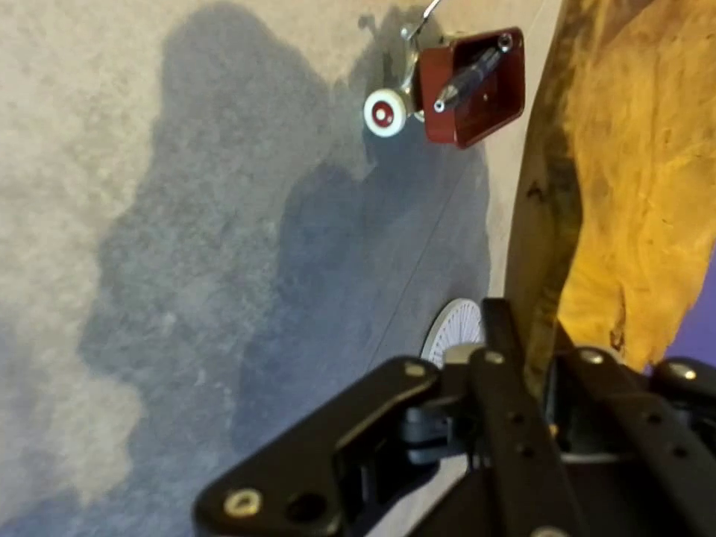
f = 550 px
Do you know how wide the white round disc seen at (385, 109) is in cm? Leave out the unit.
2.1
